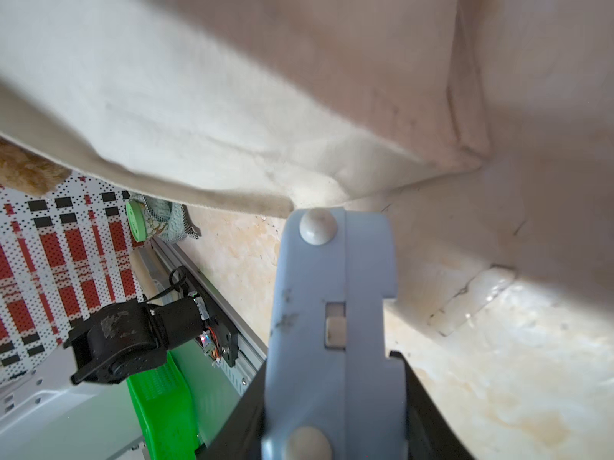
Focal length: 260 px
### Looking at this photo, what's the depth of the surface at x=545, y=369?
Around 4.3 inches

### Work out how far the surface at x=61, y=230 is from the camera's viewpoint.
Around 21.6 inches

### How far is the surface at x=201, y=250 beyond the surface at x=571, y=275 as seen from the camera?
Around 12.4 inches

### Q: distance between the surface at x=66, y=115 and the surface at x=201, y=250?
Around 13.3 inches

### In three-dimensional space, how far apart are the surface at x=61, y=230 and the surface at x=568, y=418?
Around 29.3 inches

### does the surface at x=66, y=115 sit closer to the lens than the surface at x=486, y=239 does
Yes

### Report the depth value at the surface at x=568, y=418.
Around 4.2 inches

